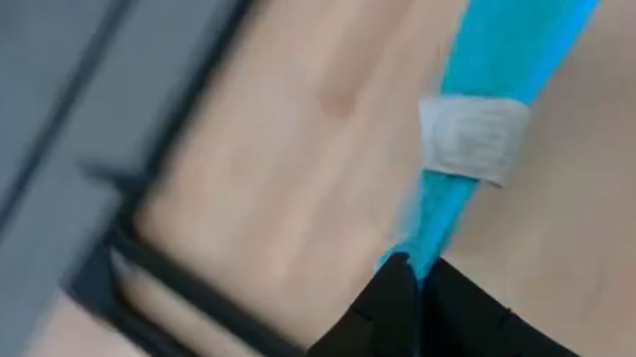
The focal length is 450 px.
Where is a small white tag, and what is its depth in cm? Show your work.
Pixel: (474, 125)
Opposite edges: (460, 173), (477, 98)
Size in the image = sqrt((477 - 460)**2 + (173 - 98)**2) = 77 px
Actual size ~ 1.8 cm
Distance = focal length * actual size / size in the image = 450 * 1.8 / 77 = 10.5 cm
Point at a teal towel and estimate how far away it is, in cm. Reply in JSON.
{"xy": [499, 56], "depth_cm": 10.7}
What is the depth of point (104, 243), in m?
0.42
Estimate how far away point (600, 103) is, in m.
0.34
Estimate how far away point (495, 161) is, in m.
0.10
